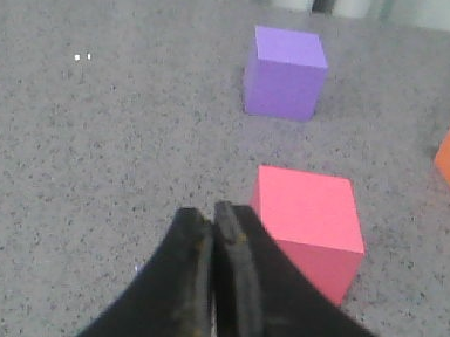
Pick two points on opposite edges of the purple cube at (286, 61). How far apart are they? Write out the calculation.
True size ≈ 8.0 cm
Edges: (279, 116), (291, 30)
Size in pixels = √((291 − 279)² + (116 − 30)²) = 87 px
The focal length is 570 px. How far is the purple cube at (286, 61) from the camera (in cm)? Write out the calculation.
Depth = focal length × true size ÷ size in pixels = 570 × 8.0 ÷ 87 = 52.4 cm
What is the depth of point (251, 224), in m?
0.108
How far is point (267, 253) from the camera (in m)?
0.096
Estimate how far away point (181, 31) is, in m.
0.621
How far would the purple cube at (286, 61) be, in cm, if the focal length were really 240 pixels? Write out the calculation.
Depth = focal length × true size ÷ size in pixels = 240 × 8.0 ÷ 87 = 22.1 cm
